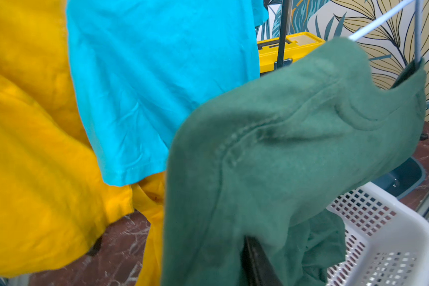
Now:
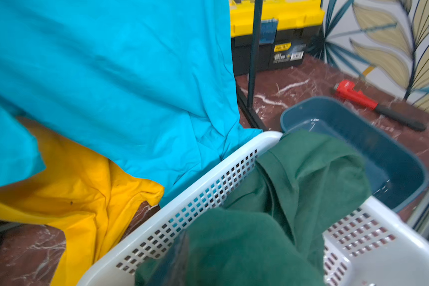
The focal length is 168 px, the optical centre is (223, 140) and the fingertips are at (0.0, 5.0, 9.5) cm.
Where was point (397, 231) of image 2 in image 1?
[396, 208]
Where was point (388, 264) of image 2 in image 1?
[394, 235]
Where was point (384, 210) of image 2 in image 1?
[384, 193]
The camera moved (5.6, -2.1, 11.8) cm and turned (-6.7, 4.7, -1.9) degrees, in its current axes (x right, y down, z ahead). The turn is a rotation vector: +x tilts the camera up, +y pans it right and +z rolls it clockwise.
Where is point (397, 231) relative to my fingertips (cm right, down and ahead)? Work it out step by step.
In image 1: (396, 208)
Lens distortion: small
Corrected for the turn = (396, 208) rotated by (6.7, -4.7, 1.9) degrees = (362, 187)
Parallax in y = 187 - 231 = -44 px
Pixels from centre = 187 - 140 = 47 px
Depth = (focal length · move down - pixels from centre · move ahead) / parallax = (168 · (-2.1) - 47 · 11.8) / (-44) = (-352.8 - 554.6) / (-44) = -907.4 / (-44) = 20.6 cm
Right of the camera ≈ 21.5 cm
Down from the camera ≈ 10.6 cm
From the fingertips = (right, down, depth) - fingertips = (21.5, 10.6, 20.6) - (0.0, 5.0, 9.5) = (21.5, 5.6, 11.1) cm
Between the fingers? no
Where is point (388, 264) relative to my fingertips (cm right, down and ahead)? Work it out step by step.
In image 1: (394, 235)
Lens distortion: small
Corrected for the turn = (394, 235) rotated by (6.7, -4.7, 1.9) degrees = (357, 210)
Parallax in y = 210 - 264 = -54 px
Pixels from centre = 210 - 140 = 70 px
Depth = (focal length · move down - pixels from centre · move ahead) / parallax = (168 · (-2.1) - 70 · 11.8) / (-54) = (-352.8 - 826) / (-54) = -1178.8 / (-54) = 21.8 cm
Right of the camera ≈ 21.5 cm
Down from the camera ≈ 15.1 cm
From the fingertips = (right, down, depth) - fingertips = (21.5, 15.1, 21.8) - (0.0, 5.0, 9.5) = (21.5, 10.1, 12.3) cm
Between the fingers? no
